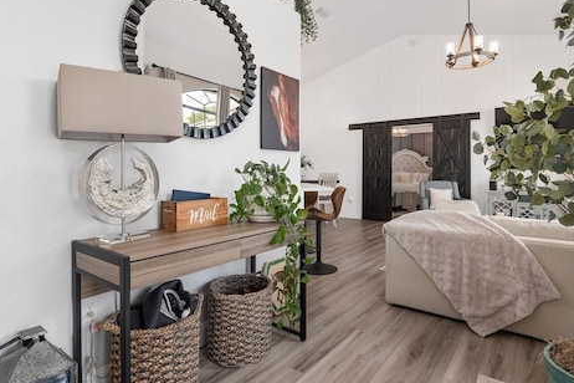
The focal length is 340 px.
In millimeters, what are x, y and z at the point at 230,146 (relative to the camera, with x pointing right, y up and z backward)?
(-399, 333, -2468)

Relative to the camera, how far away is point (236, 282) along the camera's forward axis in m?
2.37

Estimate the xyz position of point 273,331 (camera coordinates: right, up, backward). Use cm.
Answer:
(-8, -99, -252)

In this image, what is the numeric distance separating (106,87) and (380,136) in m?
6.70

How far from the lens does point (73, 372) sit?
4.71 feet

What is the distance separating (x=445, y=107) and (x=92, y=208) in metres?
6.67

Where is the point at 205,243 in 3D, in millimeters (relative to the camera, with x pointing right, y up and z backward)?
(-381, -239, -1668)

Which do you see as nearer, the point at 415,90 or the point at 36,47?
the point at 36,47

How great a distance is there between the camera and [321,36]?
6190mm

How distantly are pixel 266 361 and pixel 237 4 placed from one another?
95.3 inches

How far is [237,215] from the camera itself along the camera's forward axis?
2.18m

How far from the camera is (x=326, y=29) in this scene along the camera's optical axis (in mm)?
5987

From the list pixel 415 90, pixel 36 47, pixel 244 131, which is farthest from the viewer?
pixel 415 90

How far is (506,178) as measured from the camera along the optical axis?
1469mm

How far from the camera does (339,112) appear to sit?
8128 mm

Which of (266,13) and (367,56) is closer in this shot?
(266,13)

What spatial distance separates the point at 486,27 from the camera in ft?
18.7

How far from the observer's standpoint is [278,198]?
85.0 inches

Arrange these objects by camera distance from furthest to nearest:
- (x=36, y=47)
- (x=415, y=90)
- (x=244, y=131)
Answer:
1. (x=415, y=90)
2. (x=244, y=131)
3. (x=36, y=47)

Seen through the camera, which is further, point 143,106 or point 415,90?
point 415,90

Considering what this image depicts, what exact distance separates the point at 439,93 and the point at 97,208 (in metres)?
6.74

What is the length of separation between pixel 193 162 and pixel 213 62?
2.27ft

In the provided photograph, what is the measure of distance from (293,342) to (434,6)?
213 inches
